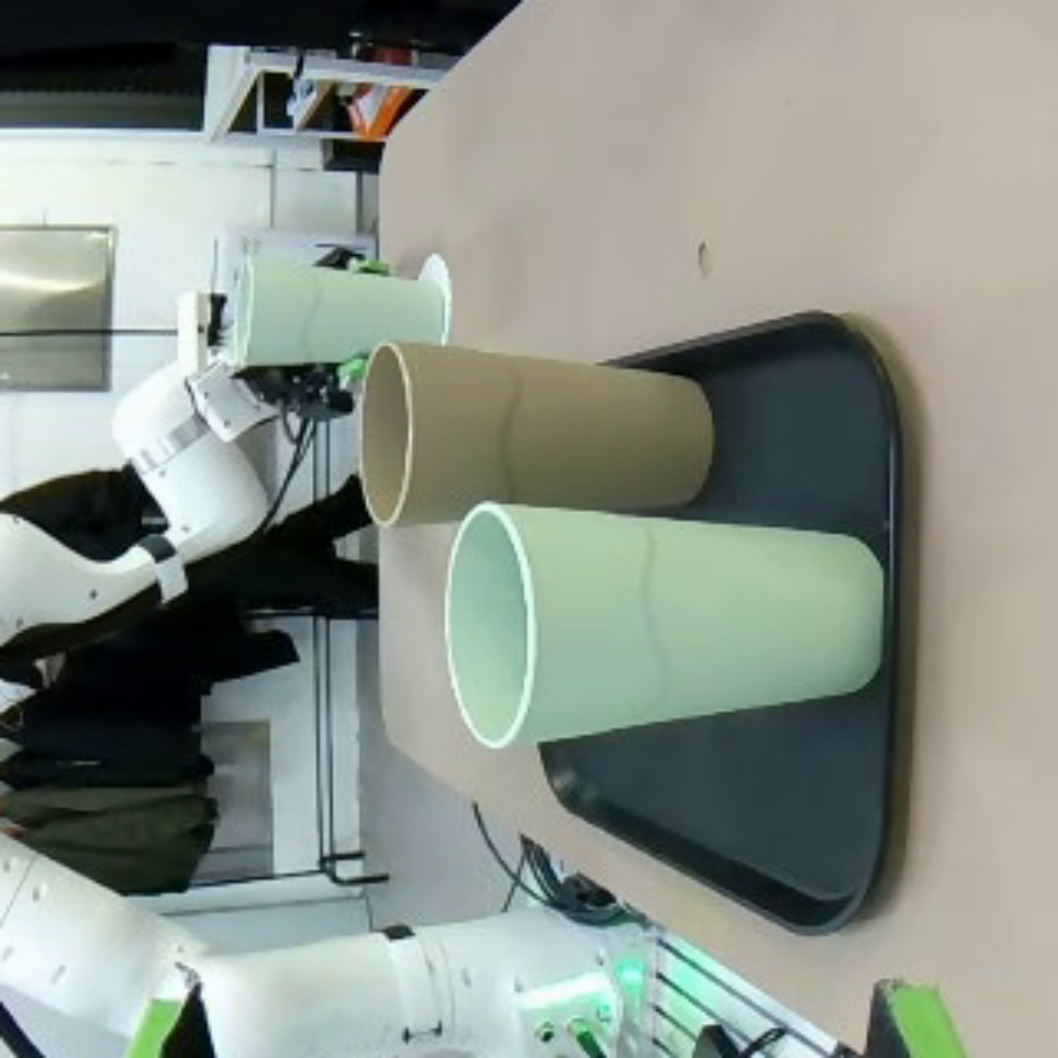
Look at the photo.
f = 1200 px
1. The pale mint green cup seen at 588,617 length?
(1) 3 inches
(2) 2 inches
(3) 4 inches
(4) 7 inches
(4)
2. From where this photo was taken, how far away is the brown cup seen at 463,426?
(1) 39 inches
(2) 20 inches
(2)
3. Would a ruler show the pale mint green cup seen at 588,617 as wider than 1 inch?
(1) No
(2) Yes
(2)
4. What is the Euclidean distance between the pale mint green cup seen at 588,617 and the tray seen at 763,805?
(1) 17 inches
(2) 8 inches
(2)
